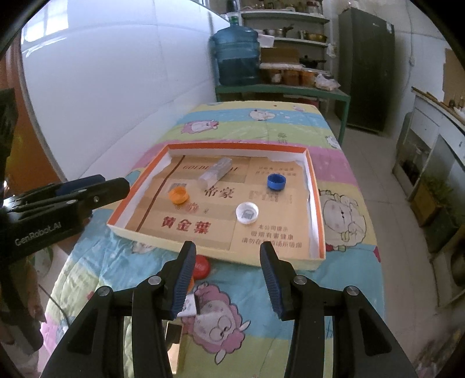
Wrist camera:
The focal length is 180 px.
- If the red cap at (x=202, y=267) were nudged slightly to the left in the image, would the gap between it and the blue cap at (x=276, y=182) in the photo shrink?
- No.
- Advising a photographer using on-camera flash on two matching objects: which risks being underexposed, the blue cap at (x=276, y=182) or the red cap at (x=202, y=267)?
- The blue cap.
- Going sideways from the right border of the picture to the blue cap at (x=276, y=182), would the path cross the red cap at (x=202, y=267)'s horizontal position?
- No.
